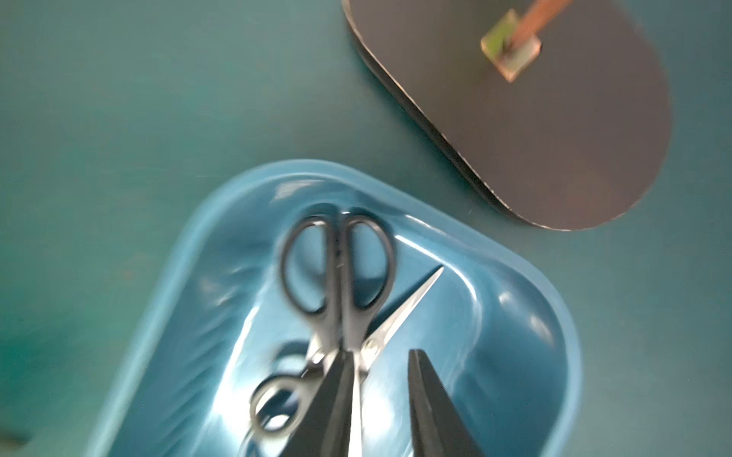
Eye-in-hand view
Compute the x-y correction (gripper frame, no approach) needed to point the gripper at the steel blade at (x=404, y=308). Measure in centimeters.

right by 2.0 centimeters and down by 2.7 centimeters

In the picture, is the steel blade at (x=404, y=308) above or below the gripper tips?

above

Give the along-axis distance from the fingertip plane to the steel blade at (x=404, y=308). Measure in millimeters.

~58 millimeters

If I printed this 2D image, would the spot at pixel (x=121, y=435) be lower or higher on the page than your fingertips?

lower

